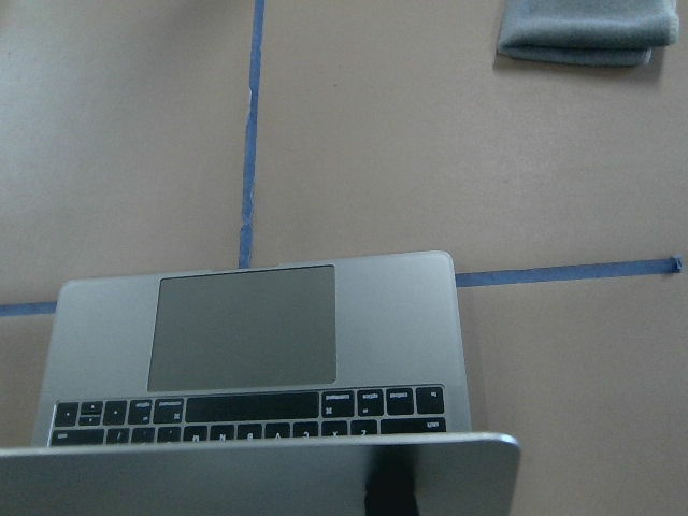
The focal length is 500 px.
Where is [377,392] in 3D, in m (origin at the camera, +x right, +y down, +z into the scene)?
(0.021, 0.089, 0.324)

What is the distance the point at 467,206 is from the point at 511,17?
0.558 ft

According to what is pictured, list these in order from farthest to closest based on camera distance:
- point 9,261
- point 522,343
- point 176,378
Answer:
point 9,261, point 176,378, point 522,343

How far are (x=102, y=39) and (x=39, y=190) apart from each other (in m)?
0.178

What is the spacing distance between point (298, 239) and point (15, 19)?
44.3 cm

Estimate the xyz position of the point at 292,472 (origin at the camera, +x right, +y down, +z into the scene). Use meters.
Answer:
(-0.016, 0.066, 0.151)

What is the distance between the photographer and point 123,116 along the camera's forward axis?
0.466 m

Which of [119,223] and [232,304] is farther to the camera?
[119,223]

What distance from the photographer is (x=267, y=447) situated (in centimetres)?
14.3

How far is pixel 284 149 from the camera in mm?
421

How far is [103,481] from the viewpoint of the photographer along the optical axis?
0.519 feet

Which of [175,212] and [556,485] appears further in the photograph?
[175,212]

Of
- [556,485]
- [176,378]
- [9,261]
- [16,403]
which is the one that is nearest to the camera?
[556,485]

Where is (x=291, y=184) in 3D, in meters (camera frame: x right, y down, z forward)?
(-0.044, -0.059, 0.407)

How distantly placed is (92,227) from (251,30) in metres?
0.236

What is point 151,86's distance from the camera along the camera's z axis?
0.474 m

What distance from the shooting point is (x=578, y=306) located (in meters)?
0.332

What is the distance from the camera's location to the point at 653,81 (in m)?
0.385

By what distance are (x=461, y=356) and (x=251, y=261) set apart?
173mm

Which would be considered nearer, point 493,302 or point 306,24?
point 493,302

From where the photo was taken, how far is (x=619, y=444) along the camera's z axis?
0.977 feet

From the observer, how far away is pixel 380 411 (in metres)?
0.320

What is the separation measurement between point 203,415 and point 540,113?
0.338 m
